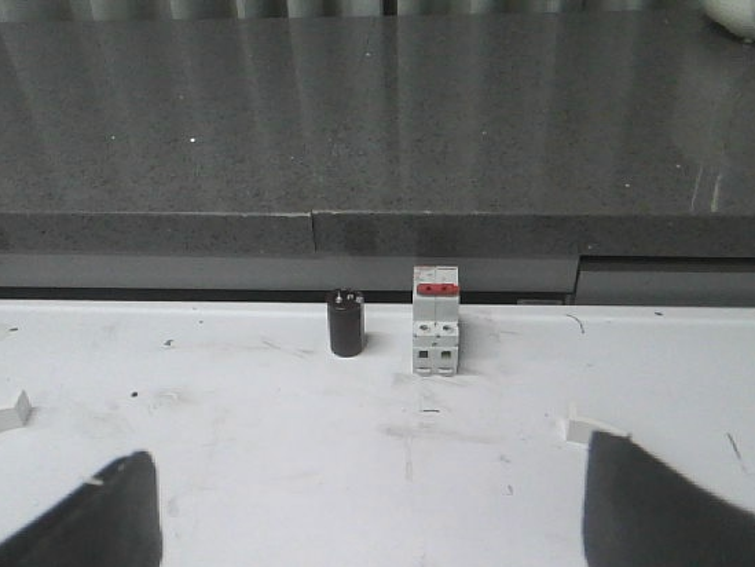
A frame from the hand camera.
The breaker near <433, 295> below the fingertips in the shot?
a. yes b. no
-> b
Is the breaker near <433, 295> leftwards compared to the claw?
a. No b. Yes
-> a
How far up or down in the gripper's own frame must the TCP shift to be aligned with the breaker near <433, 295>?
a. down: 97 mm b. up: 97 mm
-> a
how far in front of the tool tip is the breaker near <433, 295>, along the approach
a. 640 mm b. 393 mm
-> b
